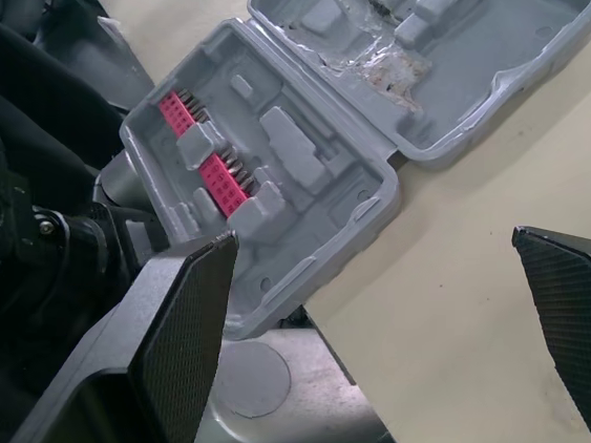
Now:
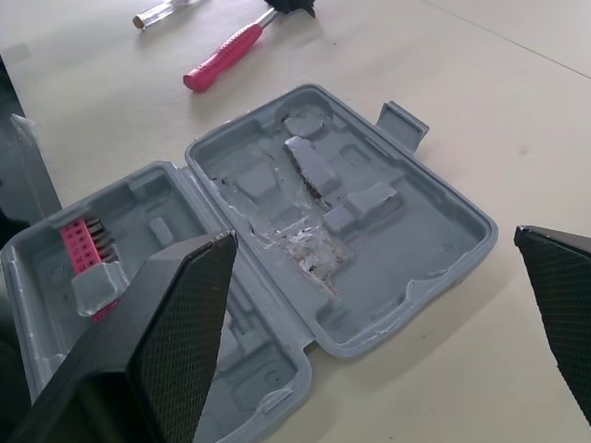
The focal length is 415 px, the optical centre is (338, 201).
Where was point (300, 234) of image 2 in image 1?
[374, 57]
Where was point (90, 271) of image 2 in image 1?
[189, 132]
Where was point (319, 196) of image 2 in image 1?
[388, 12]
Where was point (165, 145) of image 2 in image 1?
[231, 8]
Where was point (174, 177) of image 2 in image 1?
[242, 32]
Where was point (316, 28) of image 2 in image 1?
out of view
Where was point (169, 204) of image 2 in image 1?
[245, 61]
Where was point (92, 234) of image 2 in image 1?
[184, 102]
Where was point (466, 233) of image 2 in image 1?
[567, 9]
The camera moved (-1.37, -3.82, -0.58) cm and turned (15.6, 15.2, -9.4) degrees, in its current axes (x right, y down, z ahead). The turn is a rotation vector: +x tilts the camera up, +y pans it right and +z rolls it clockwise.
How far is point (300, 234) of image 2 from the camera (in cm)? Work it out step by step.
In image 1: (374, 57)
Lens distortion: small
Without the rotation = (374, 57) rotated by (-15.6, -15.2, 9.4) degrees = (277, 173)
Parallax in y = 173 - 234 = -61 px
Pixels from centre = 173 - 201 = -28 px
Depth = (focal length × move down - pixels from centre × move ahead) / parallax = (415 × (-3.82) - (-28) × (-0.58)) / (-61) = (-1585.3 - 16.24) / (-61) = -1601.54 / (-61) = 26.3 cm
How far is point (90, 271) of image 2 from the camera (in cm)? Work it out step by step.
In image 1: (189, 132)
Lens distortion: small
Without the rotation = (189, 132) rotated by (-15.6, -15.2, 9.4) degrees = (58, 208)
Parallax in y = 208 - 271 = -63 px
Pixels from centre = 208 - 201 = 7 px
Depth = (focal length × move down - pixels from centre × move ahead) / parallax = (415 × (-3.82) - 7 × (-0.58)) / (-63) = (-1585.3 - (-4.06)) / (-63) = -1581.24 / (-63) = 25.1 cm
